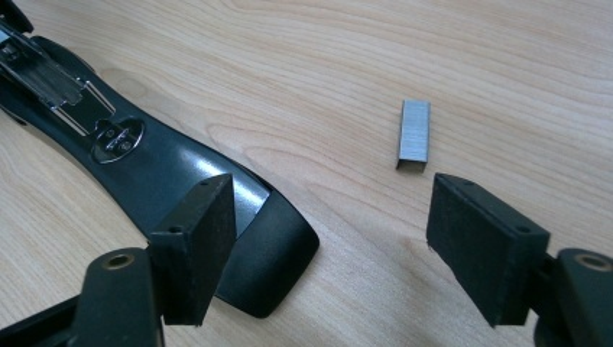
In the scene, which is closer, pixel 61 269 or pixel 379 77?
pixel 61 269

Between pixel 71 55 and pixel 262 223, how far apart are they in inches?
6.74

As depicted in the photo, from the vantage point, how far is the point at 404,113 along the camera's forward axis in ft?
0.49

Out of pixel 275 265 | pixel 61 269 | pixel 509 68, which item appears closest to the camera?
pixel 275 265

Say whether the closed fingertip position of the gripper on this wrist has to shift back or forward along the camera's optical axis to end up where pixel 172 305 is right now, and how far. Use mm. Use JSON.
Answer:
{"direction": "back", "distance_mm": 45}

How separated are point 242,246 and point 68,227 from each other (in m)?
0.10

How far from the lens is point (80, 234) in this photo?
0.490 ft

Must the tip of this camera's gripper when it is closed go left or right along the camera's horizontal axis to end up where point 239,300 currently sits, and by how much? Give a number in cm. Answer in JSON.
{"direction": "left", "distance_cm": 3.3}

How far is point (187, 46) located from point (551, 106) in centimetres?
21.5

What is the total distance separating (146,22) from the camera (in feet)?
0.75

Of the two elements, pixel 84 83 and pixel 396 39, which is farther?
pixel 396 39

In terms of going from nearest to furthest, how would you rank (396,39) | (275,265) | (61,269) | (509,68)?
(275,265) < (61,269) < (509,68) < (396,39)

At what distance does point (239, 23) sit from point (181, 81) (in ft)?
0.20

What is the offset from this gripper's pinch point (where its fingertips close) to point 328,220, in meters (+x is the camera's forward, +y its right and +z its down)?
(0.026, 0.001, 0.014)

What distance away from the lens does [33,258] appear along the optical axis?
14.6 centimetres

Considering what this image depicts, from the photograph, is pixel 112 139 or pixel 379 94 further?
pixel 379 94

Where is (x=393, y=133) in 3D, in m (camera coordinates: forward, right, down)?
(0.156, 0.044, -0.020)

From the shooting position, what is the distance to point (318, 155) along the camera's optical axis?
0.16 m

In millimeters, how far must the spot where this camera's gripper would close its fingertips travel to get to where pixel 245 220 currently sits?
39

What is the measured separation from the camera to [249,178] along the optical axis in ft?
0.45

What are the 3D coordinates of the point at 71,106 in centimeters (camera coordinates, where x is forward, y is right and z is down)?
(13.0, -9.8, -2.8)

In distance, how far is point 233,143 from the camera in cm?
16.5

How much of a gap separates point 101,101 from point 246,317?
110 mm

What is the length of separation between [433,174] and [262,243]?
8.2 centimetres

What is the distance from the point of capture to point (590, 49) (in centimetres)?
16.8

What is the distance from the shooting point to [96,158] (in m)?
0.15

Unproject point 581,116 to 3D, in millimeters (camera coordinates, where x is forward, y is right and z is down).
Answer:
(149, 132, -27)
